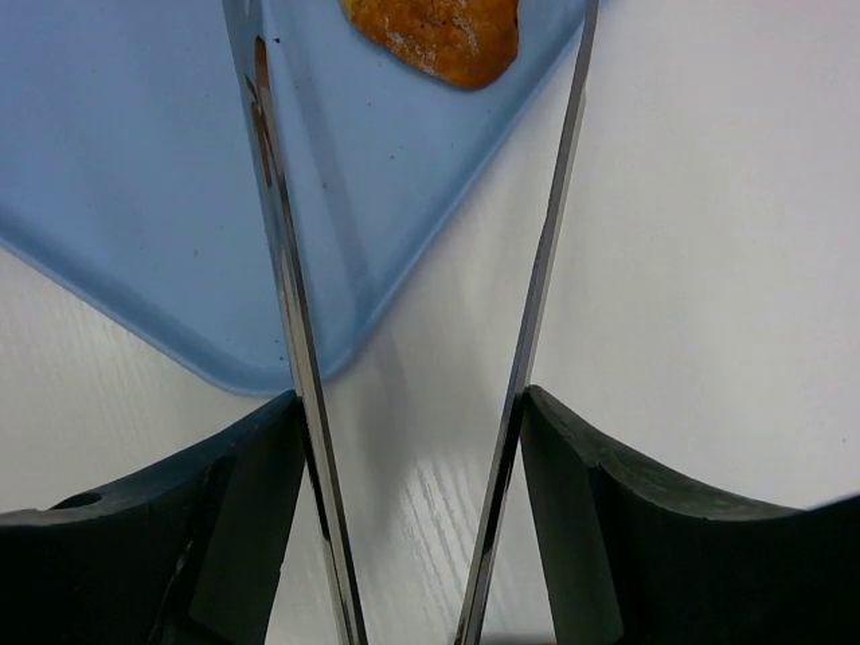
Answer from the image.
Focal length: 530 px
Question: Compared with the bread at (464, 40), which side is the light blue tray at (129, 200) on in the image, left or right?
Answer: left

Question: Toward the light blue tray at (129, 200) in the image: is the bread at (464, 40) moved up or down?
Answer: down

